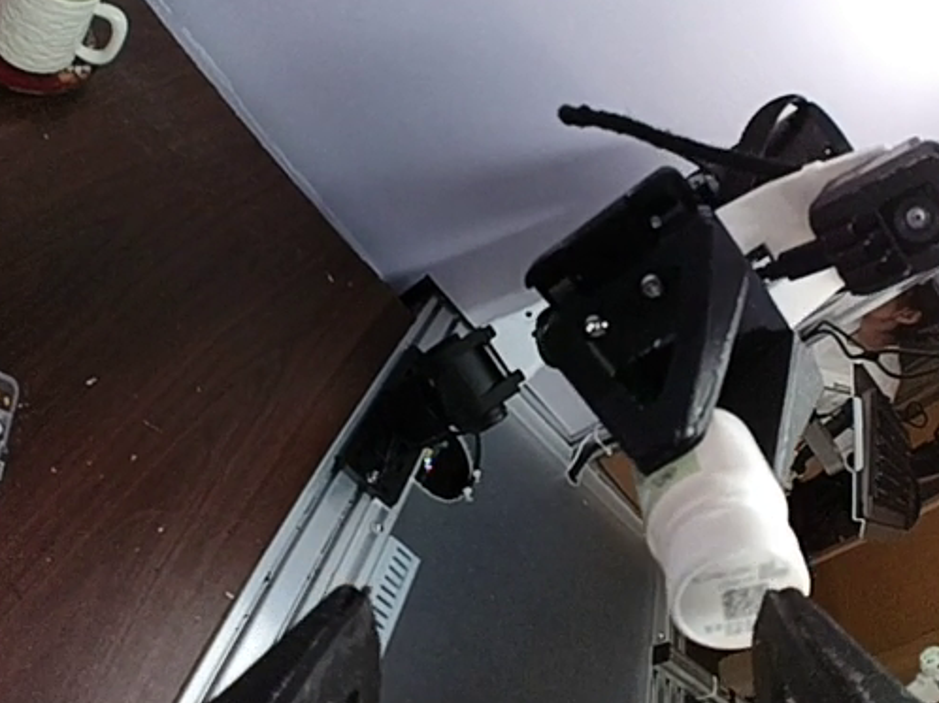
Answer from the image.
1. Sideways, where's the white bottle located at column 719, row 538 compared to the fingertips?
2.6cm to the right
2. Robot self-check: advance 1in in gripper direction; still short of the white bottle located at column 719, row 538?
nope
